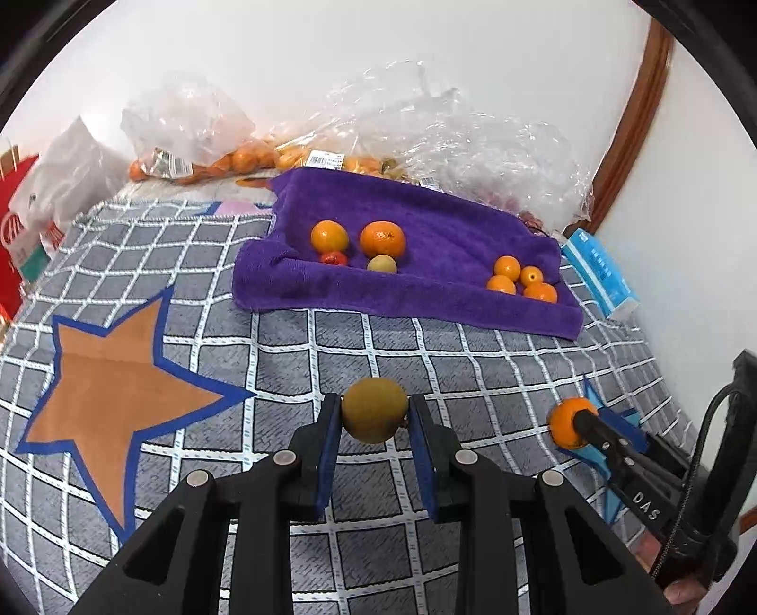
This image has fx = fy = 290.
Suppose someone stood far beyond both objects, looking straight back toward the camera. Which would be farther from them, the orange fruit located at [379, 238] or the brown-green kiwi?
the brown-green kiwi
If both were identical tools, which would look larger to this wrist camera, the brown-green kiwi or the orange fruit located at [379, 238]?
the brown-green kiwi
